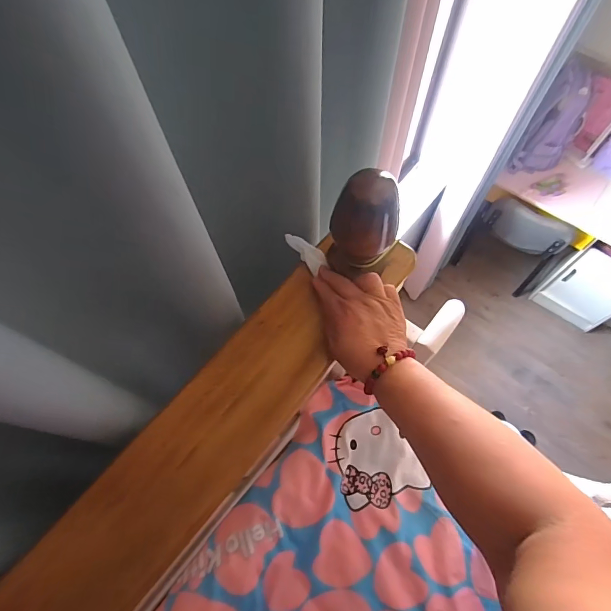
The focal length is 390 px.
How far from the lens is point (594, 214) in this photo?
2144 millimetres

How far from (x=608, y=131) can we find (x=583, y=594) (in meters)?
2.402

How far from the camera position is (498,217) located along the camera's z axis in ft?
7.183

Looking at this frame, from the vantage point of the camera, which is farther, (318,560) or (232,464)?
(318,560)

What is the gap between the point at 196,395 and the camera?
0.415m

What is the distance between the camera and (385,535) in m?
0.664

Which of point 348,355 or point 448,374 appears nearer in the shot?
point 348,355

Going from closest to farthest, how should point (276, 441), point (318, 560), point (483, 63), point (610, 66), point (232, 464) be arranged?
point (232, 464) < point (318, 560) < point (276, 441) < point (483, 63) < point (610, 66)

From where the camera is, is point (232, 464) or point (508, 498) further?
point (232, 464)

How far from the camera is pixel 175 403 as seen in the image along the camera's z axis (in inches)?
16.12

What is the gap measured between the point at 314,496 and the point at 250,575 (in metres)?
0.159

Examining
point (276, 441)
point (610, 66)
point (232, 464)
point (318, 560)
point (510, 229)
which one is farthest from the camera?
point (510, 229)

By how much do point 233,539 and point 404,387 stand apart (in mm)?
478

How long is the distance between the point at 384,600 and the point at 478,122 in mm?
1523

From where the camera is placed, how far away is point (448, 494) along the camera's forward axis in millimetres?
309

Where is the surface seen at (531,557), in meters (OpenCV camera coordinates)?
(0.140, 0.157, 0.238)

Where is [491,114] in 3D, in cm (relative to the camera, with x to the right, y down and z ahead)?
(65.6, -67.4, 143.2)

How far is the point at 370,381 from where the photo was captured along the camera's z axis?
1.273ft

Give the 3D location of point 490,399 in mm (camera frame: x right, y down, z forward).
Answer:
(1116, 575, 2366)

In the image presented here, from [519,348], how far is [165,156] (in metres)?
2.777

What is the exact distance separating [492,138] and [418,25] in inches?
49.86

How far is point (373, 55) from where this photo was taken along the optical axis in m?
0.415

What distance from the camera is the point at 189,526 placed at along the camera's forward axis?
0.365m
